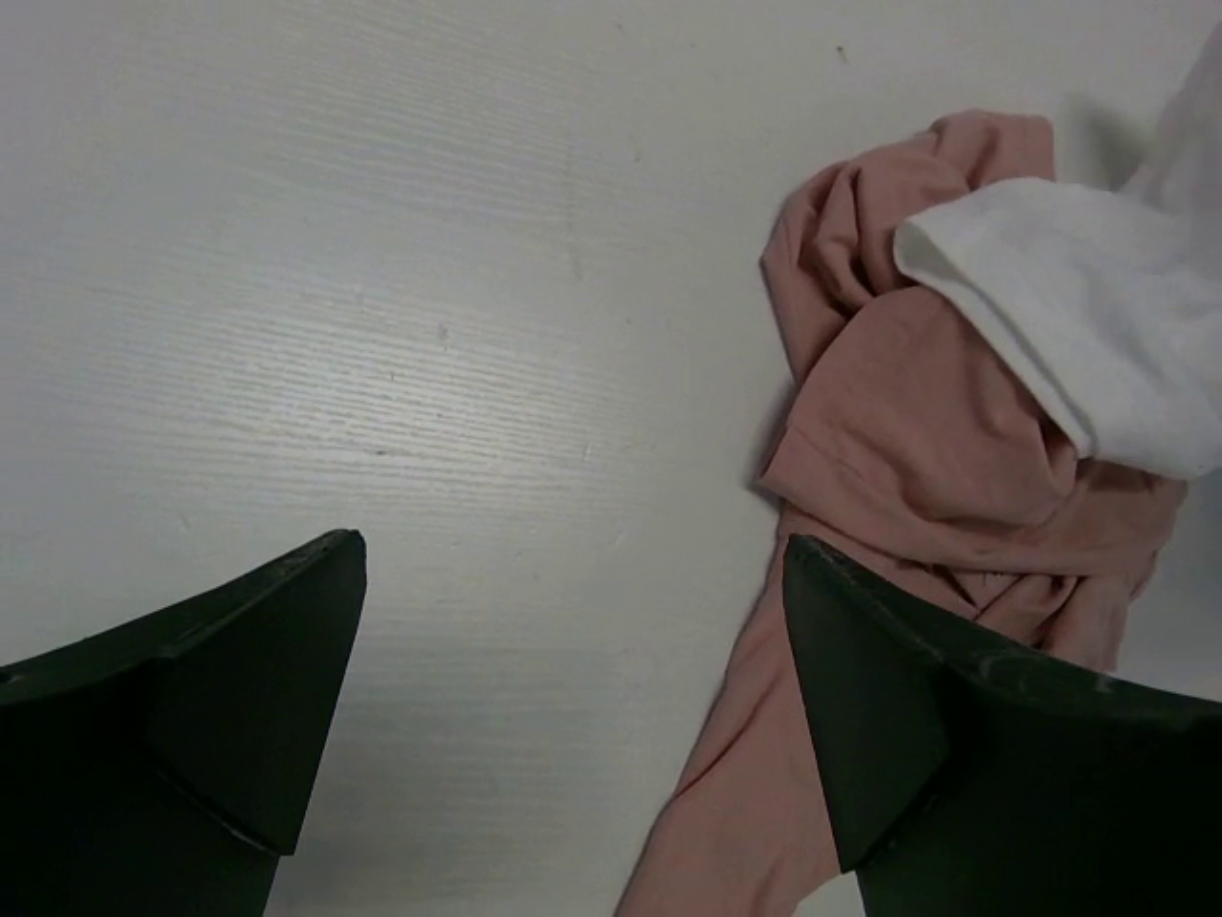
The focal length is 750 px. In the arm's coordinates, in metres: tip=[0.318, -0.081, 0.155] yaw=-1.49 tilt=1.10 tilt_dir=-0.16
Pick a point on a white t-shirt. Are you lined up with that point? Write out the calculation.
White t-shirt: pixel (1089, 325)
Where the gripper would land if it went straight down: (425, 567)
Error right in the image ≈ 0.244 m
Error up in the image ≈ 0.097 m
Image right, in the arm's axes = (cos(yaw), sin(yaw)) = (cos(-1.49), sin(-1.49)) = (0.081, -0.997)
Image up, in the arm's axes = (-sin(yaw), cos(yaw)) = (0.997, 0.081)
Move = error right × image right + error up × image up = 0.244 × (0.081, -0.997) + 0.097 × (0.997, 0.081) = (0.116, -0.235) m
Target = tip + move = (0.318, -0.081) + (0.116, -0.235) = (0.434, -0.316) m
Distance to move = √(0.116² + (-0.235)²) = 0.262 m
Lined up (within 0.02 m)? 0.262 ≥ 0.02, so no
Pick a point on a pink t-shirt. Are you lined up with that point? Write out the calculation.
Pink t-shirt: pixel (917, 449)
Where the gripper would land if it went straight down: (425, 567)
Error right in the image ≈ 0.201 m
Error up in the image ≈ 0.051 m
Image right, in the arm's axes = (cos(yaw), sin(yaw)) = (cos(-1.49), sin(-1.49)) = (0.081, -0.997)
Image up, in the arm's axes = (-sin(yaw), cos(yaw)) = (0.997, 0.081)
Move = error right × image right + error up × image up = 0.201 × (0.081, -0.997) + 0.051 × (0.997, 0.081) = (0.067, -0.196) m
Target = tip + move = (0.318, -0.081) + (0.067, -0.196) = (0.385, -0.277) m
Distance to move = √(0.067² + (-0.196)²) = 0.207 m
Lined up (within 0.02 m)? 0.207 ≥ 0.02, so no
